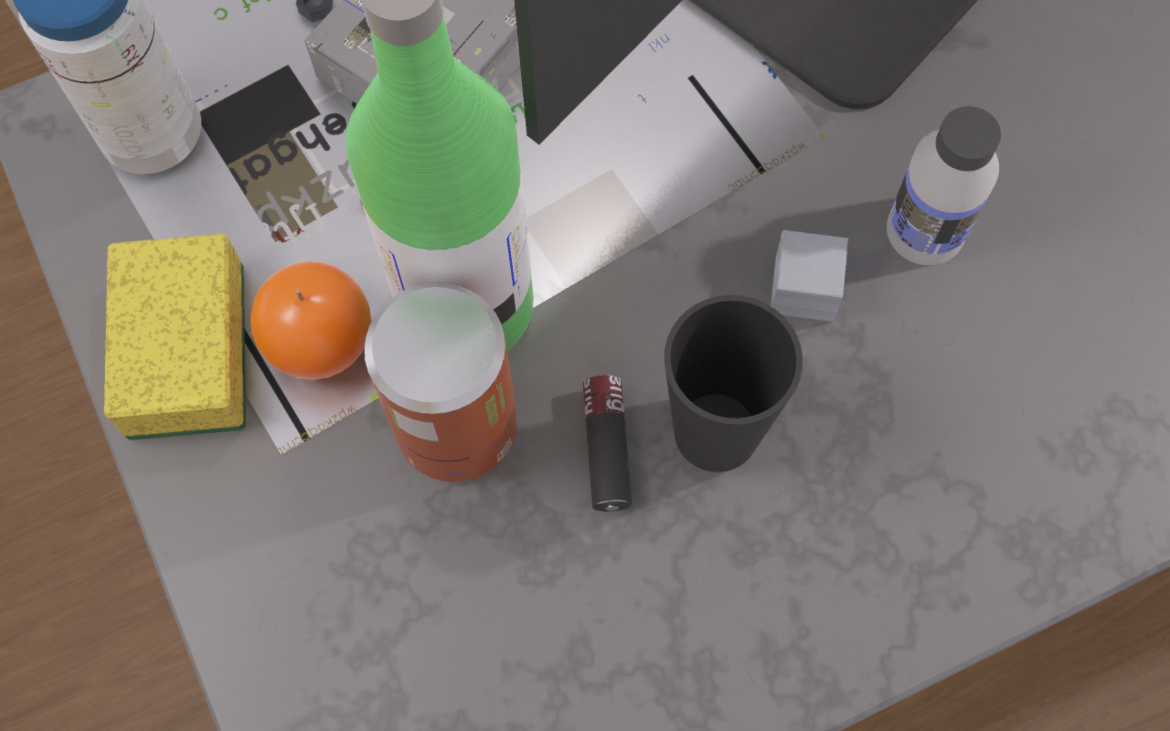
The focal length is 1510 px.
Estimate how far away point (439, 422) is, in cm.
71.2
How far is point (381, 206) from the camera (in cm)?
66.6
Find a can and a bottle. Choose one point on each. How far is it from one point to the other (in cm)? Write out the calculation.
Can: pixel (443, 380), depth ≈ 70.1 cm
Bottle: pixel (440, 166), depth ≈ 64.1 cm
Difference in the image plane ≈ 9.1 cm
Depth difference = 70.1 - 64.1 = 6.0 cm
Total distance = √(difference in the image plane² + depth difference²) = √(9.1² + 6.0²) = 10.9 cm
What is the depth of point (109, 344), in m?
0.795
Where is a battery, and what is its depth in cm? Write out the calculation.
Position in the image: (607, 443)
Edges: (602, 375), (612, 511)
Size in the image = √((612 - 602)² + (511 - 375)²) = 136 px
True size ≈ 7.3 cm
Depth = focal length · true size / size in the image = 1510 · 7.3 / 136 = 81.1 cm
